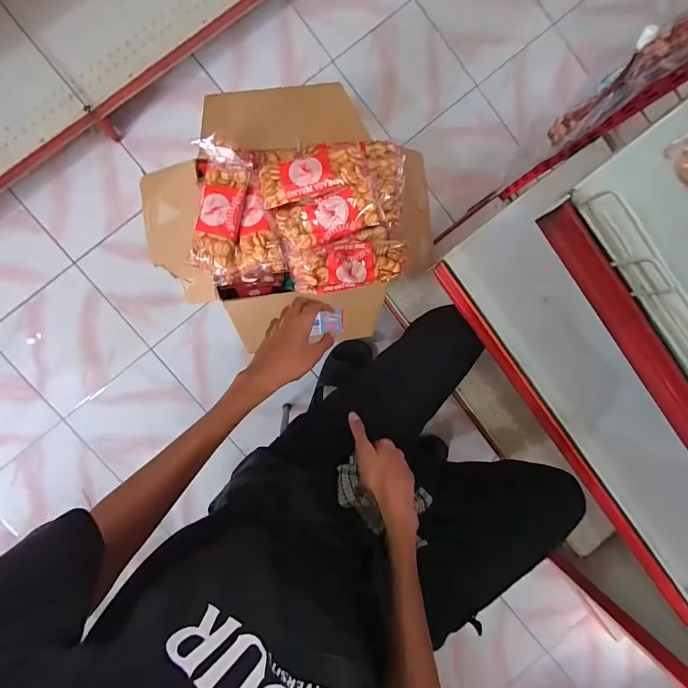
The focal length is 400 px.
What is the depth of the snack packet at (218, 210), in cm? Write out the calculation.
Edges: (223, 144), (219, 285)
Real span ≈ 25.2 cm
Span in pixels = √((223 - 219)² + (285 - 144)²) = 141 px
Depth = focal length × real span / span in pixels = 400 × 25.2 / 141 = 71.5 cm
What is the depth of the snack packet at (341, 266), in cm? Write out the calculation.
Edges: (291, 276), (405, 253)
Real span ≈ 21.0 cm
Span in pixels = √((405 - 291)² + (276 - 253)²) = 116 px
Depth = focal length × real span / span in pixels = 400 × 21.0 / 116 = 72.4 cm
